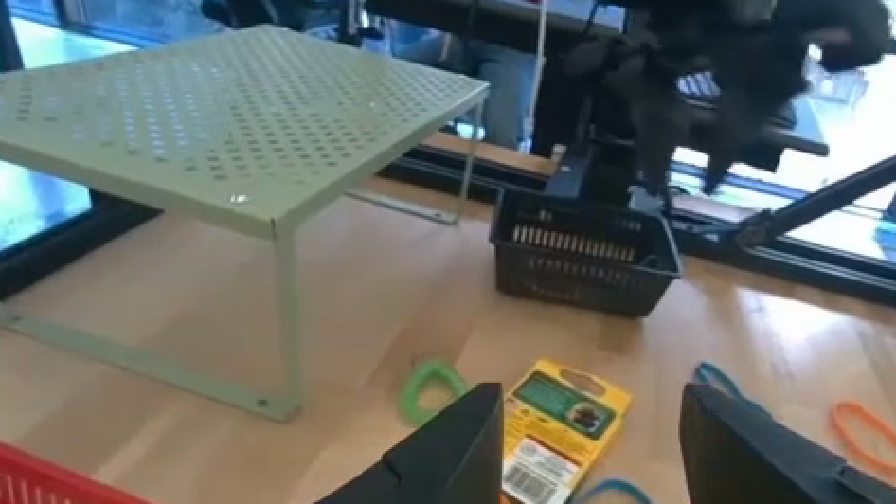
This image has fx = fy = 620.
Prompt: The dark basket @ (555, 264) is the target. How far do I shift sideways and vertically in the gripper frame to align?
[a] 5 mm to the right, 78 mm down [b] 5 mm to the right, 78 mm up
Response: a

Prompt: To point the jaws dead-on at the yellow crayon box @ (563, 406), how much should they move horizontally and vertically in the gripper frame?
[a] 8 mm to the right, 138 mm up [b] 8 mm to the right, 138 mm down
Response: b

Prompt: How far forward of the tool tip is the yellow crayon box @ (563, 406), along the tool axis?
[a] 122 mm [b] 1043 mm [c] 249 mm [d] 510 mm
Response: c

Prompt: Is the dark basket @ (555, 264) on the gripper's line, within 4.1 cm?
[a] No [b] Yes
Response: a

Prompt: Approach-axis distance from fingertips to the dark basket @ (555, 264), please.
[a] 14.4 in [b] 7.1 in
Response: a

